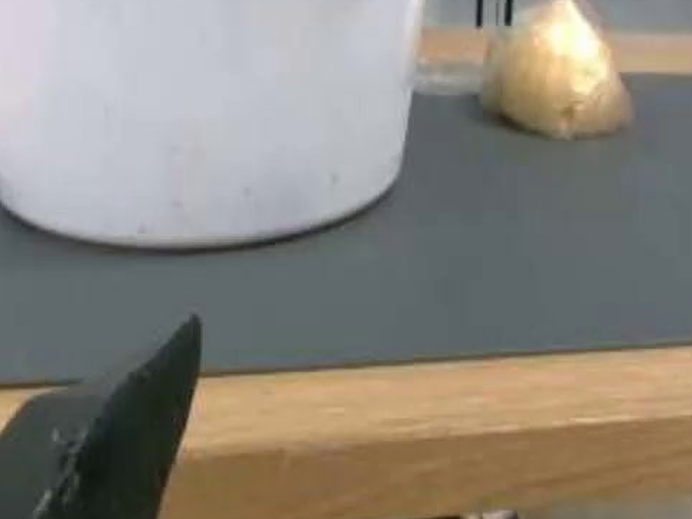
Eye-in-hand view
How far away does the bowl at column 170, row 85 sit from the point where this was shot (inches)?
10.3 inches.
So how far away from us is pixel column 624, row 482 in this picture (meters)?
0.214 meters.
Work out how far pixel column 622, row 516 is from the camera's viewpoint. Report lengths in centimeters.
137.5 centimeters.
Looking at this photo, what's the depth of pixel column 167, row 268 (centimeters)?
28.3 centimeters.
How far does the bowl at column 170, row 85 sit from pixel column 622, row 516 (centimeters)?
135.4 centimeters.
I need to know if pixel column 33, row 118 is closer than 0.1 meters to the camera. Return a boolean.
False
